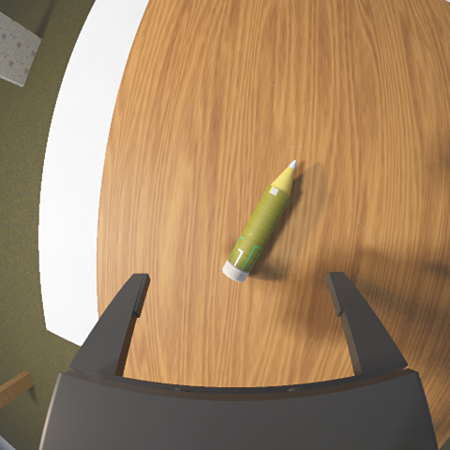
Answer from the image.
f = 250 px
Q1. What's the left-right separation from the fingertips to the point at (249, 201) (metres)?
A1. 0.008 metres to the right

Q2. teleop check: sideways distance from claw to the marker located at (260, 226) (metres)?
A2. 0.014 metres to the right

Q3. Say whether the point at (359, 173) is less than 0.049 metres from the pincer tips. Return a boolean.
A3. false

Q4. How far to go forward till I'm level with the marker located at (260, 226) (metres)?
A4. 0.037 metres

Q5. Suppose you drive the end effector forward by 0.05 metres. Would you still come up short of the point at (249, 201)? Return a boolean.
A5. true

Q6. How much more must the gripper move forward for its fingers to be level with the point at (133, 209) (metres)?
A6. 0.068 metres

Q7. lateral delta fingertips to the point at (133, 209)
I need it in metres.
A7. 0.080 metres to the left

